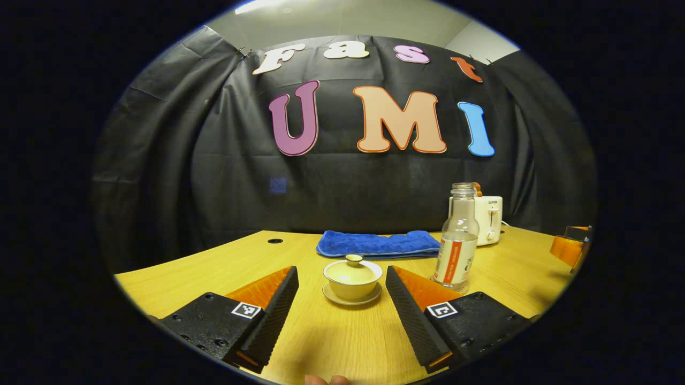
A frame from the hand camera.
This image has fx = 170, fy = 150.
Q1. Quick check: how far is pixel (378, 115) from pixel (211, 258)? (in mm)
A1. around 714 mm

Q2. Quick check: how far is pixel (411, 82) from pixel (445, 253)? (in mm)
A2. around 721 mm

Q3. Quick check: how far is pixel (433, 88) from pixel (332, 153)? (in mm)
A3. around 549 mm

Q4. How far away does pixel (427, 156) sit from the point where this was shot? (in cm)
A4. around 54 cm

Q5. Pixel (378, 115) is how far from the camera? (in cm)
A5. around 53 cm

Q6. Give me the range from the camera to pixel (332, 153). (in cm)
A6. around 59 cm

